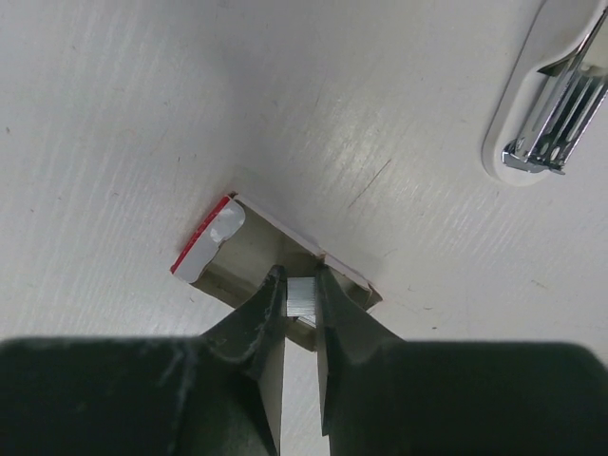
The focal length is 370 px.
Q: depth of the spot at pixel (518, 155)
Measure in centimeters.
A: Close to 13.0 cm.
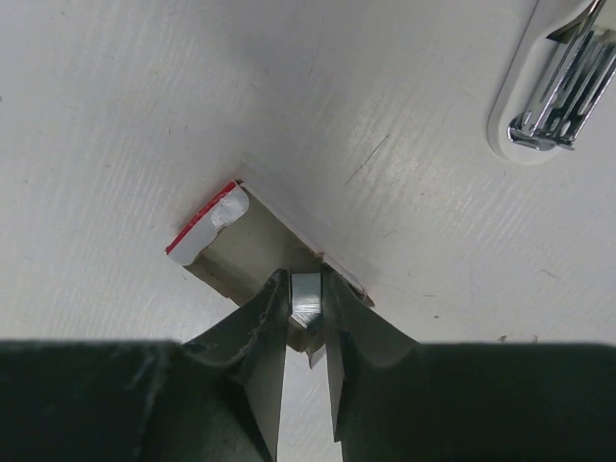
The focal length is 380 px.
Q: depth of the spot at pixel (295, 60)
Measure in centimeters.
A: Close to 12.3 cm.
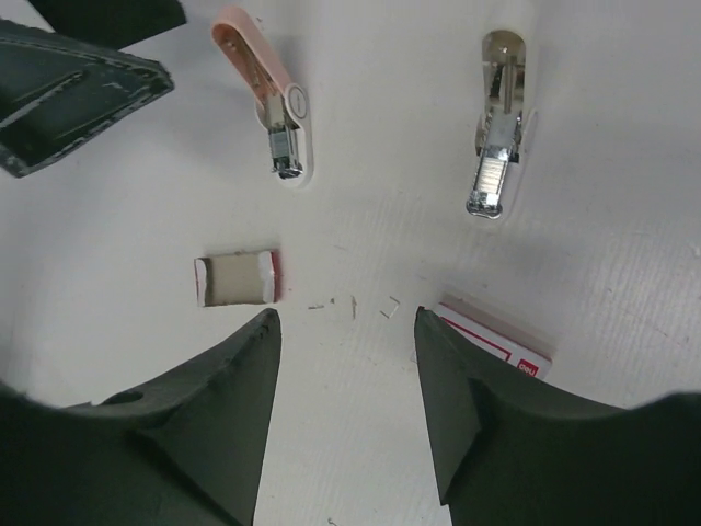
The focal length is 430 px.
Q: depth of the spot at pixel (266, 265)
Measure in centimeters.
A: Close to 30.2 cm.
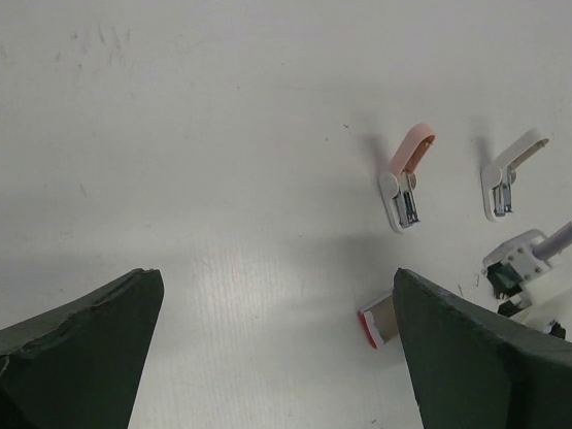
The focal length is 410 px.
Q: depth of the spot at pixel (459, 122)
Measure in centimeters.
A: Close to 47.2 cm.
